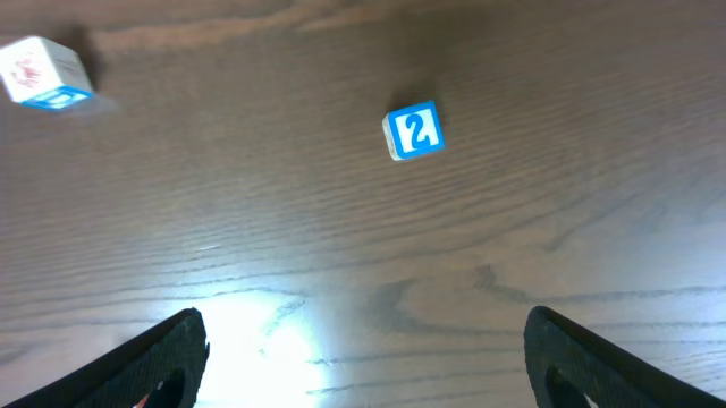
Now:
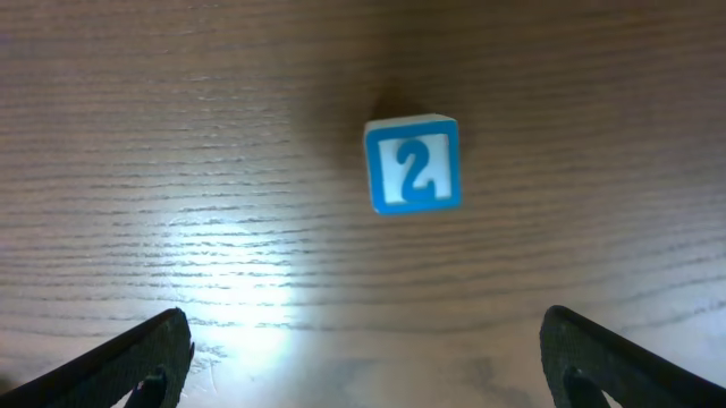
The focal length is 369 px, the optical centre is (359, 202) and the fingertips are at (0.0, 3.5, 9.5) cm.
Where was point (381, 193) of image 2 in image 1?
[401, 147]
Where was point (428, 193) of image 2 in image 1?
[426, 143]
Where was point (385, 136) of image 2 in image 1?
[398, 115]
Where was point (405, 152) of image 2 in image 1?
[410, 121]
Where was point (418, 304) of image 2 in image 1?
[433, 232]
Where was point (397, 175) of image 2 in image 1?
[408, 135]
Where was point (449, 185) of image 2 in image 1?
[437, 137]
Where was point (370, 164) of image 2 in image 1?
[392, 131]
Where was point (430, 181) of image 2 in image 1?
[426, 136]
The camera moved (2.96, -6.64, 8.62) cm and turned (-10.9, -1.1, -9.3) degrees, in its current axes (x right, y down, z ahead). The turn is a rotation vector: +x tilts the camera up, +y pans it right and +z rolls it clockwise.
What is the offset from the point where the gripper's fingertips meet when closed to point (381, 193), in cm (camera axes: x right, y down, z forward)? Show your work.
In image 1: (401, 147)
Lens distortion: small
Corrected for the turn = (401, 147) rotated by (10.9, 1.1, 9.3) degrees = (425, 81)
Shift in y = 81 − 193 = -112 px
Pixels from centre = 81 − 202 = -121 px
Depth = (focal length × move down − pixels from centre × move ahead) ÷ shift = (369 × (-6.64) − (-121) × 8.62) ÷ (-112) = (-2450.16 − (-1043.02)) ÷ (-112) = -1407.14 ÷ (-112) = 12.6 cm
Right of the camera = (x − centre x) × depth ÷ focal length = (381 − 359) × 12.6 ÷ 369 = 0.8 cm
Down from the camera = (y − centre y) × depth ÷ focal length = (193 − 202) × 12.6 ÷ 369 = -0.3 cm
Offset = (right, down, depth) − fingertips = (0.8, -0.3, 12.6) − (0.0, 3.5, 9.5) = (0.8, -3.8, 3.1) cm
Between the fingers? no
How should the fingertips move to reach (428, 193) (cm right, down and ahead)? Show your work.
In image 1: (426, 143)
Lens distortion: small
Corrected for the turn = (426, 143) rotated by (10.9, 1.1, 9.3) degrees = (452, 81)
Shift in y = 81 − 193 = -112 px
Pixels from centre = 81 − 202 = -121 px
Depth = (focal length × move down − pixels from centre × move ahead) ÷ shift = (369 × (-6.64) − (-121) × 8.62) ÷ (-112) = (-2450.16 − (-1043.02)) ÷ (-112) = -1407.14 ÷ (-112) = 12.6 cm
Right of the camera = (x − centre x) × depth ÷ focal length = (428 − 359) × 12.6 ÷ 369 = 2.4 cm
Down from the camera = (y − centre y) × depth ÷ focal length = (193 − 202) × 12.6 ÷ 369 = -0.3 cm
Offset = (right, down, depth) − fingertips = (2.4, -0.3, 12.6) − (0.0, 3.5, 9.5) = (2.4, -3.8, 3.1) cm
Between the fingers? no
